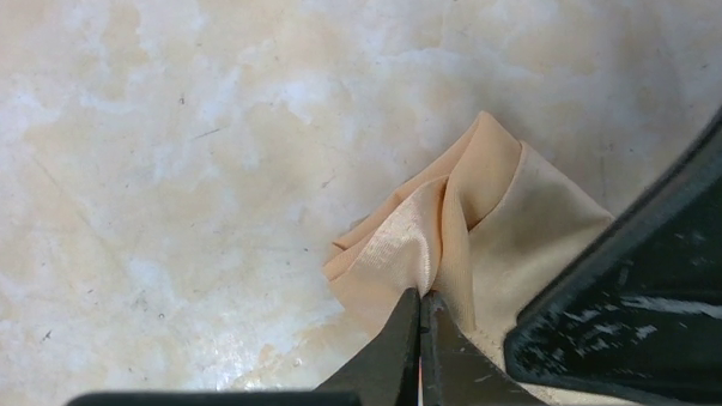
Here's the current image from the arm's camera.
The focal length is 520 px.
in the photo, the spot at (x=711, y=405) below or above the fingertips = Below.
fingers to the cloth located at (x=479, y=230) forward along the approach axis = 2 centimeters.
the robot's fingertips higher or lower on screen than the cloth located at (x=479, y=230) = Lower.
